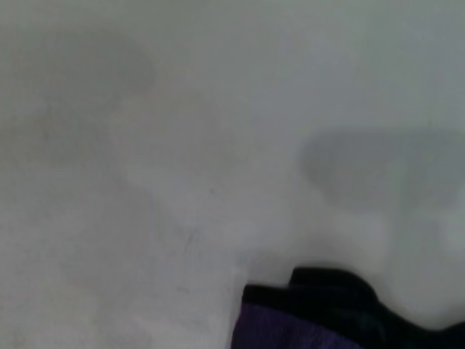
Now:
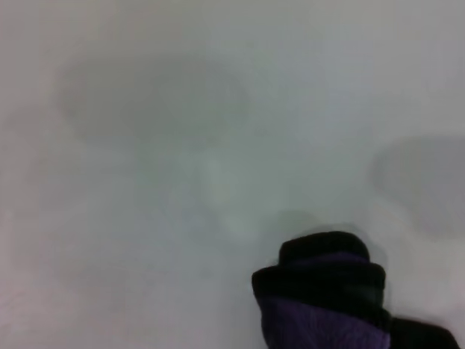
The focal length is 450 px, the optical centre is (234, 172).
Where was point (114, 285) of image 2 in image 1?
[91, 301]
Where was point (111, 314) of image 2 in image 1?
[89, 328]
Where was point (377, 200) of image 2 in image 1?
[331, 223]
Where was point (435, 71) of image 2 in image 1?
[382, 109]
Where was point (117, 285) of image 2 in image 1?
[94, 301]
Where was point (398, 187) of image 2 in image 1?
[349, 212]
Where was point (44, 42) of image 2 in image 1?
[15, 57]
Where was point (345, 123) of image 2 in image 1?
[306, 153]
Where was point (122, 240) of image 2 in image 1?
[99, 258]
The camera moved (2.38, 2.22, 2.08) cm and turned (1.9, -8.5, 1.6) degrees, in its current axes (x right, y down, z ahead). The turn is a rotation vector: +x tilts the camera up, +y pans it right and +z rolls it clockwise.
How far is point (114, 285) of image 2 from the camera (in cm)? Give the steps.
Same point in image 1: (91, 301)
Lens distortion: small
With the camera's turn undone = (91, 301) rotated by (-1.9, 8.5, -1.6) degrees = (164, 316)
Disparity in x = 164 - 114 = 50 px
Pixels from centre = 164 - 234 = -70 px
Depth = (focal length × move right - pixels from centre × move ahead) / disparity = (450 × 2.38 - (-70) × 2.08) / 50 = (1071 - (-145.6)) / 50 = 1216.6 / 50 = 24.3 cm
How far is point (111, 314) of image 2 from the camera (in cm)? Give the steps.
Same point in image 1: (89, 328)
Lens distortion: small
With the camera's turn undone = (89, 328) rotated by (-1.9, 8.5, -1.6) degrees = (163, 342)
Disparity in x = 163 - 111 = 52 px
Pixels from centre = 163 - 234 = -71 px
Depth = (focal length × move right - pixels from centre × move ahead) / disparity = (450 × 2.38 - (-71) × 2.08) / 52 = (1071 - (-147.68)) / 52 = 1218.68 / 52 = 23.4 cm
